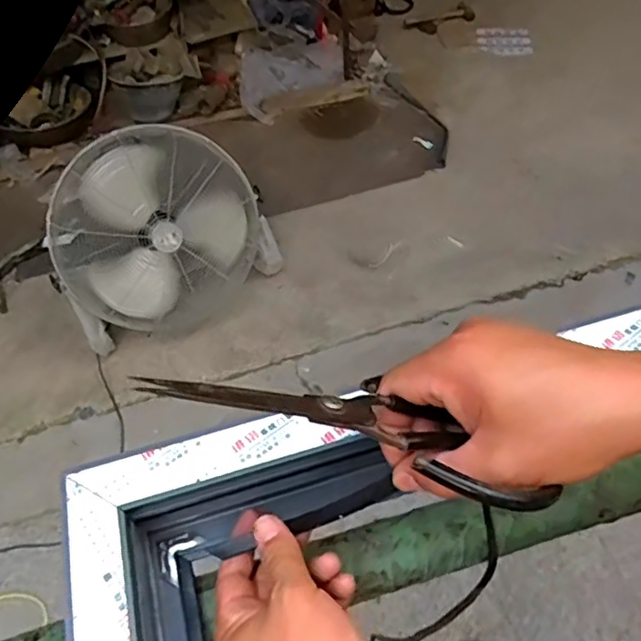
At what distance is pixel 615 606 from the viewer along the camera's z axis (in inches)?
54.01

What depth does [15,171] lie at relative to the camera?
2403 mm

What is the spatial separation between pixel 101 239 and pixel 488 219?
1.404 meters

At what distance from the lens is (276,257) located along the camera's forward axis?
193.2 cm

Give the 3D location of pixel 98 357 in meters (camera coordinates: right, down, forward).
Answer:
(-0.666, 0.111, 1.810)

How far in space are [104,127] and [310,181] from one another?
0.899 m

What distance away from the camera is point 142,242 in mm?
1678

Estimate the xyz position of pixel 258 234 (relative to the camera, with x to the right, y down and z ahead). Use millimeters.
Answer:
(-192, -266, 1859)

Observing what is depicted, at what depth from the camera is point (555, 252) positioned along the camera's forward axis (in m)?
2.041

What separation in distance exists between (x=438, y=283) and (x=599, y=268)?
551mm

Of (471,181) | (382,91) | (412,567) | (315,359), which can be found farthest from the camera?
(382,91)

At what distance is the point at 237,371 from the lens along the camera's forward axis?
1.707 metres

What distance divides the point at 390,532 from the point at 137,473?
18.5 centimetres

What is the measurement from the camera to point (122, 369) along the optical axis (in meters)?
1.790

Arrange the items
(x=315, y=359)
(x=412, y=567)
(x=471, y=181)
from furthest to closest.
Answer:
(x=471, y=181), (x=315, y=359), (x=412, y=567)

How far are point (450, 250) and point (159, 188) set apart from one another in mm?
951

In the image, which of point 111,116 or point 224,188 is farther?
point 111,116

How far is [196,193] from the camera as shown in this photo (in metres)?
1.704

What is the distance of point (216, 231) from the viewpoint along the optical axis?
1786mm

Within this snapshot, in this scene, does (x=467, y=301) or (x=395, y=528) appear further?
(x=467, y=301)

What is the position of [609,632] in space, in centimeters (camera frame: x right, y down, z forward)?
(69.3, 74.8, 144.4)

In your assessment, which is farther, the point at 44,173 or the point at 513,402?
the point at 44,173

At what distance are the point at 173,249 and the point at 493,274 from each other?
1.025m
